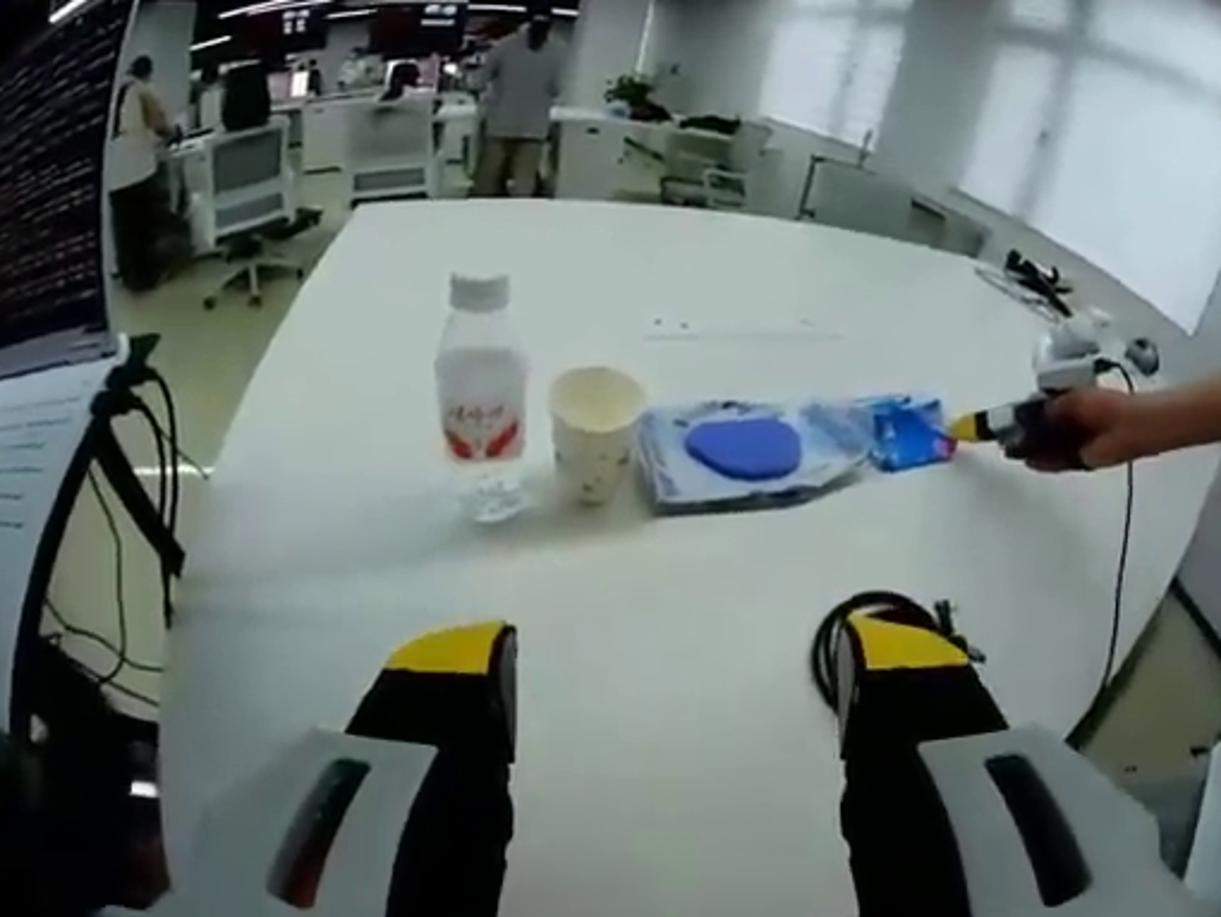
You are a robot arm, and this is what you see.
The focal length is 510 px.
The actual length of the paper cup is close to 10.0 cm.
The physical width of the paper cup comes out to 5.2 cm.
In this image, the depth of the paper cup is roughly 34.6 cm.
